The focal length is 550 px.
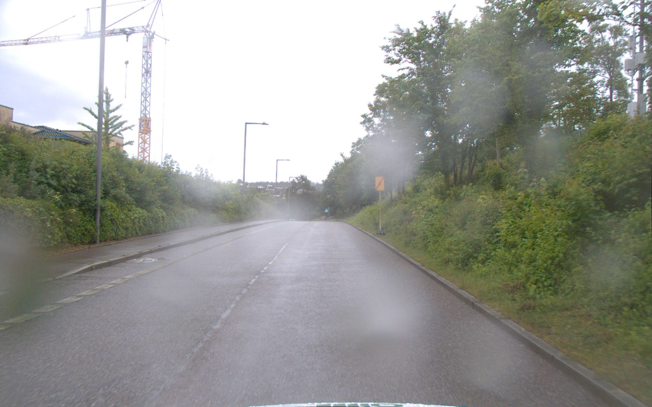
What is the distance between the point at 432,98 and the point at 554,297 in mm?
17371

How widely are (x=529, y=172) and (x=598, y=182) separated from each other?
129 inches

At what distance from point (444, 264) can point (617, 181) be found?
167 inches

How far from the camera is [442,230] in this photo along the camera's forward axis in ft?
52.8

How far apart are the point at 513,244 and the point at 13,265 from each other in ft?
34.6

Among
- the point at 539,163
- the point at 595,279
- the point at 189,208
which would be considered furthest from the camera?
the point at 189,208

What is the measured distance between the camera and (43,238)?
13582 mm

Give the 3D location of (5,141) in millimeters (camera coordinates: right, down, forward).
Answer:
(-8579, -1459, 14421)

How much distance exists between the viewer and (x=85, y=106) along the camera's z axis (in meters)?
39.6

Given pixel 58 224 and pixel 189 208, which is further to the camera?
pixel 189 208

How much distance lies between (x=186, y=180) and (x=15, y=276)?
20.8 meters

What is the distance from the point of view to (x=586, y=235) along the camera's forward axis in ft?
26.9

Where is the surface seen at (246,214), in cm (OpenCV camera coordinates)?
(-718, 112, 4621)

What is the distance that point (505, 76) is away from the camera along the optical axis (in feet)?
49.9

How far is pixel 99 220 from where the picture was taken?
16.8m

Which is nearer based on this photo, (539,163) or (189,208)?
(539,163)

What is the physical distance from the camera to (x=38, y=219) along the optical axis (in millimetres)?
13481

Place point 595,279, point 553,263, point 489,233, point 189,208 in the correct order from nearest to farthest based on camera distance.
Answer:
point 595,279
point 553,263
point 489,233
point 189,208

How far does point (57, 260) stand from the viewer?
46.2ft

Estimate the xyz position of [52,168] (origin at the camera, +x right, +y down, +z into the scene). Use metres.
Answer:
(-7.62, -0.83, 14.99)

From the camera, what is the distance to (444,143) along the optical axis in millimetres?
23053

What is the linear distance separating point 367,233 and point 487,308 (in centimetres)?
2000

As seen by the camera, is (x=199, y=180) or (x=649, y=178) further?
(x=199, y=180)
